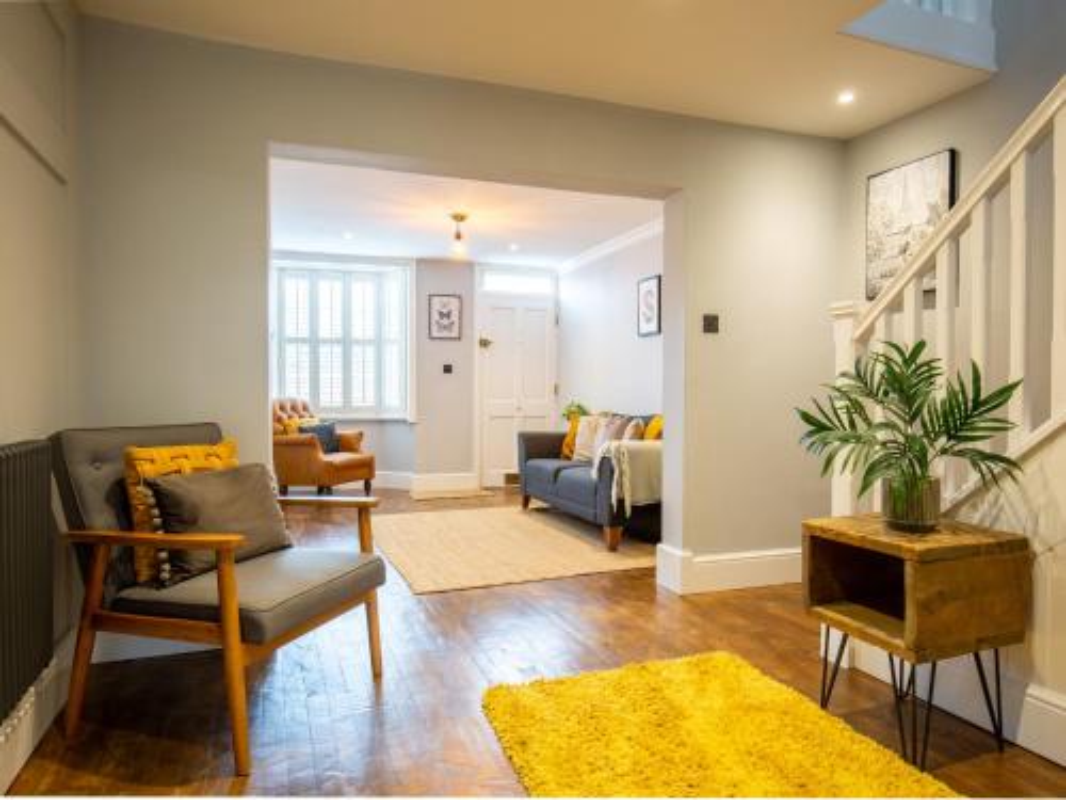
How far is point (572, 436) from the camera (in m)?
5.71
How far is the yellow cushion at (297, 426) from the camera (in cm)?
623.8
